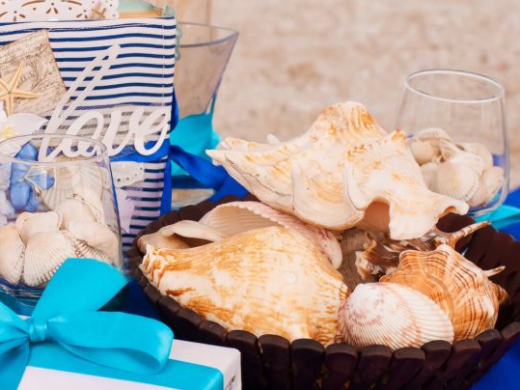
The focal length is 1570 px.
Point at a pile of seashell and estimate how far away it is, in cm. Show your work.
Pixel: (310, 254)
Endpoints: (144, 236), (499, 268)
Apparent span = sqrt((499 - 144)**2 + (268 - 236)**2) = 356 px
Real span ~ 23.1 cm
Depth = focal length * real span / apparent span = 1570 * 23.1 / 356 = 101.9 cm
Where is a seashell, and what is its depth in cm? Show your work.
Pixel: (340, 175)
Endpoints: (207, 152), (466, 205)
Apparent span = sqrt((466 - 207)**2 + (205 - 152)**2) = 264 px
Real span ~ 17.7 cm
Depth = focal length * real span / apparent span = 1570 * 17.7 / 264 = 105.3 cm
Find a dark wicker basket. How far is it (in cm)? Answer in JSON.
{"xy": [374, 363], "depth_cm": 95.0}
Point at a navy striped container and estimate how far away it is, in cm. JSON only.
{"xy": [72, 57], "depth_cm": 116.7}
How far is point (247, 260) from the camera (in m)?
0.996
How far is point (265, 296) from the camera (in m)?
0.984
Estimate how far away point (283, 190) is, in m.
1.047
